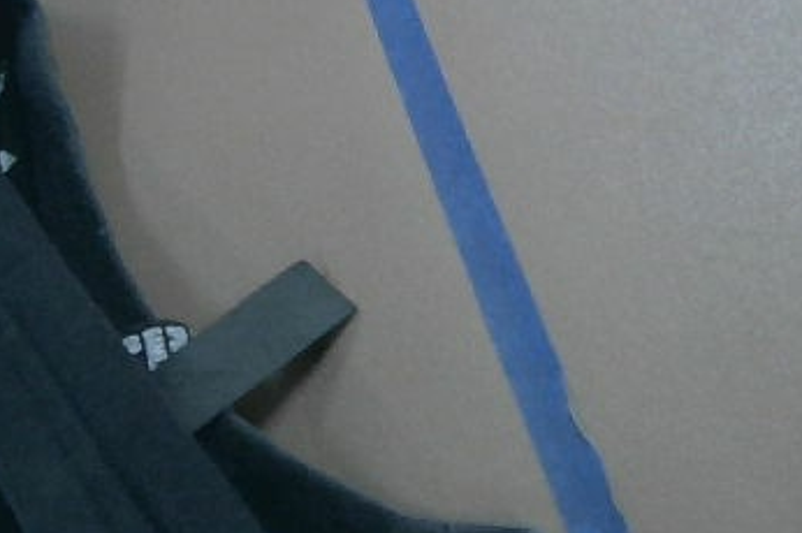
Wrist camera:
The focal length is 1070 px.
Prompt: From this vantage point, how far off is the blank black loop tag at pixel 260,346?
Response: It's about 0.206 m away.

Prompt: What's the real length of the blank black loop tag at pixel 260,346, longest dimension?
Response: My estimate is 0.037 m.

